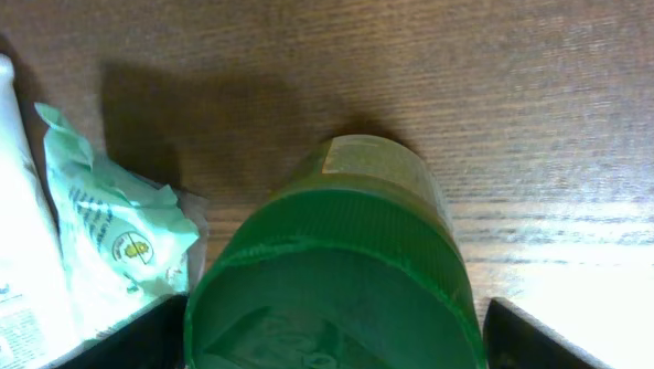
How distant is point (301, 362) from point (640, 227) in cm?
14.1

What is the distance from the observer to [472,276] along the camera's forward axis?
0.156 m

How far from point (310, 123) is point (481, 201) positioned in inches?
2.98

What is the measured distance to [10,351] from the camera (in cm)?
17.5

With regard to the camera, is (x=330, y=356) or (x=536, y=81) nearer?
(x=330, y=356)

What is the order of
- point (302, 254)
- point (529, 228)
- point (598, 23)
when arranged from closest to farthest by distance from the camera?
point (302, 254), point (598, 23), point (529, 228)

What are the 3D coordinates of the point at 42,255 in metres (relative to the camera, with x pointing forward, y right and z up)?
(0.177, -0.142, -0.036)

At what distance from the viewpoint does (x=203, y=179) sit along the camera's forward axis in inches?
6.40

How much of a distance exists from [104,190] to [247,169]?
2.17 inches

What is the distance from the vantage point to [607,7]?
0.114m

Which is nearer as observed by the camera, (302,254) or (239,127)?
(302,254)

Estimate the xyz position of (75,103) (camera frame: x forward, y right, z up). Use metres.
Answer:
(0.161, -0.114, 0.037)

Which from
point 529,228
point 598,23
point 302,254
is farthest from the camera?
point 529,228

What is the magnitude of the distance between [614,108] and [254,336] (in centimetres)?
13.8

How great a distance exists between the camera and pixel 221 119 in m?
0.151

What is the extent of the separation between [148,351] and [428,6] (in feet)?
0.426

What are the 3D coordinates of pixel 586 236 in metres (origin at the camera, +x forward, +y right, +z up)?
(0.141, 0.103, -0.021)

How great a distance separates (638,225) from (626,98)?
50 millimetres

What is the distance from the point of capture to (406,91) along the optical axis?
0.134 meters

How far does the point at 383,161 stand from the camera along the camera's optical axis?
121 mm

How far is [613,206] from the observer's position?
0.135 m

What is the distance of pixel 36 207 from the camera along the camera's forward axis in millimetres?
171

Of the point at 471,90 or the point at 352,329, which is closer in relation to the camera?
the point at 352,329
